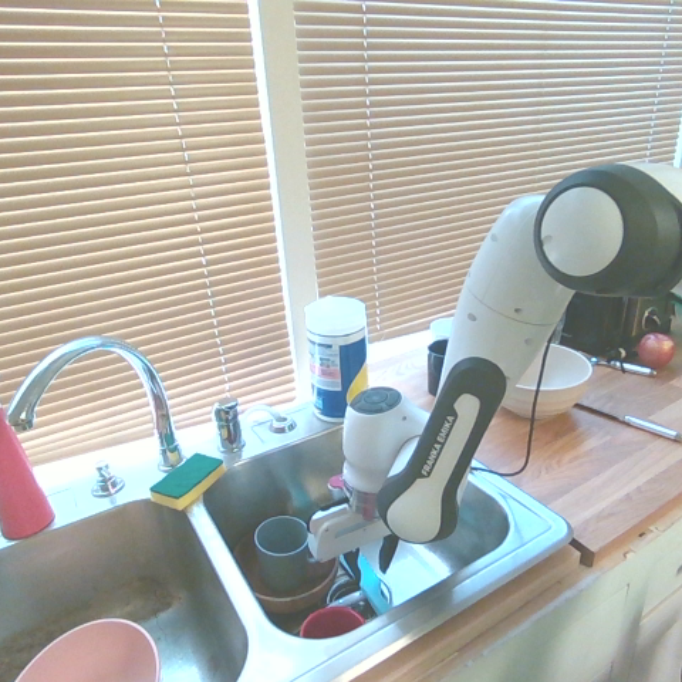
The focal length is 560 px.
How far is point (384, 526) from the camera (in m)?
0.63
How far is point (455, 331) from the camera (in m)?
0.56
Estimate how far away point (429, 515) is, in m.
0.65
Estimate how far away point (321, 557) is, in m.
0.80
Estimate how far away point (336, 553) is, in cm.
81.5
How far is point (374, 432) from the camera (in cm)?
72.0
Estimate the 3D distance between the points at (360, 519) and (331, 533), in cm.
15.6
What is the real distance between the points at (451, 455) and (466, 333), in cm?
21.4
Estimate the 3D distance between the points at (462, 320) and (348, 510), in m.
0.38
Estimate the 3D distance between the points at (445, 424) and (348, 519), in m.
0.30
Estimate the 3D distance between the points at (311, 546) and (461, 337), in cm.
42.6
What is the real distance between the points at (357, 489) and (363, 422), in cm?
9.1
